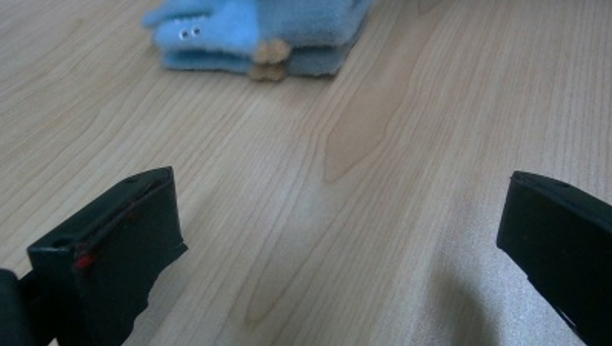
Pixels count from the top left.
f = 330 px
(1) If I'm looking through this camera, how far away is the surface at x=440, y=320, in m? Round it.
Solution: around 0.10 m
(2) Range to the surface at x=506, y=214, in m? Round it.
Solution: around 0.09 m
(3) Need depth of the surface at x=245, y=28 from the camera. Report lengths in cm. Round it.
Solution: around 17 cm
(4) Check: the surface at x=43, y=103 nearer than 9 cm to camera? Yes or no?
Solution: no
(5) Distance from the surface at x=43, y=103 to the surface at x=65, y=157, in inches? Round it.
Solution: around 2 in
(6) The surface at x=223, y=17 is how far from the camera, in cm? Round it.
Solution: around 18 cm
